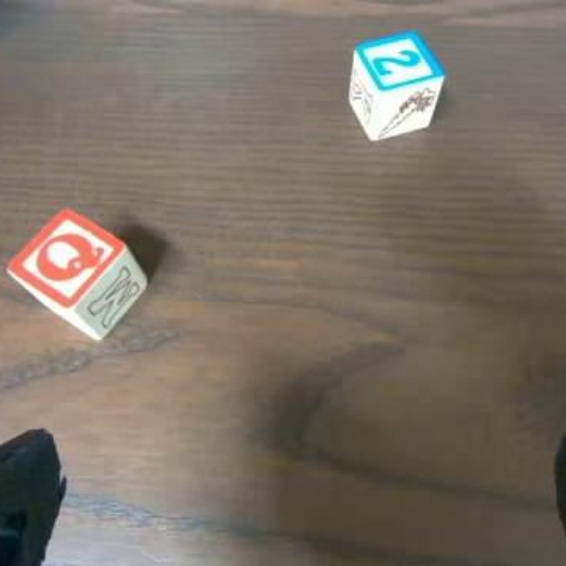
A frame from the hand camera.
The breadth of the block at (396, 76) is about 4.2 centimetres.
